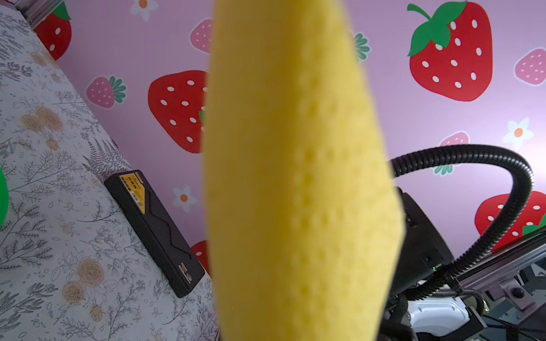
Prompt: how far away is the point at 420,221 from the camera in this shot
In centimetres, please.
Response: About 20.3 centimetres

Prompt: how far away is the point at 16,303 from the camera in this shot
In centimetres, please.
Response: About 32.0 centimetres

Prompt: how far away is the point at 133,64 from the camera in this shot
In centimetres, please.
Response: About 67.0 centimetres

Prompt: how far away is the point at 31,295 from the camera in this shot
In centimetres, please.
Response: About 33.7 centimetres

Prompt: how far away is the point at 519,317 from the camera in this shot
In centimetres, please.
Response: About 60.6 centimetres

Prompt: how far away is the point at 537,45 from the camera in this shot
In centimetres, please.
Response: About 57.4 centimetres

